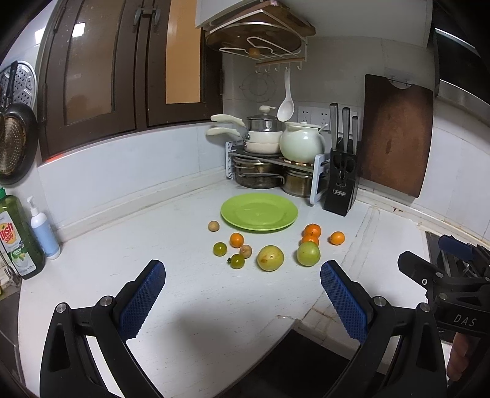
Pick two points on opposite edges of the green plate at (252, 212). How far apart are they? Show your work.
Real size ≈ 21.9 cm
Opposite edges: (220, 212), (297, 212)
Size in pixels = 297 - 220 = 77 px
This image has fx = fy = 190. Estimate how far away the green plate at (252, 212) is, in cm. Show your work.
Distance from the camera = focal length · real size / size in pixels = 190 · 21.9 / 77 = 54.0 cm
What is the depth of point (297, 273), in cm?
34.1
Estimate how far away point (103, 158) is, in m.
0.444
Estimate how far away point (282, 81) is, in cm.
61.8
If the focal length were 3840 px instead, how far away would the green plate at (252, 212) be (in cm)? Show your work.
Distance from the camera = focal length · real size / size in pixels = 3840 · 21.9 / 77 = 1092.2 cm
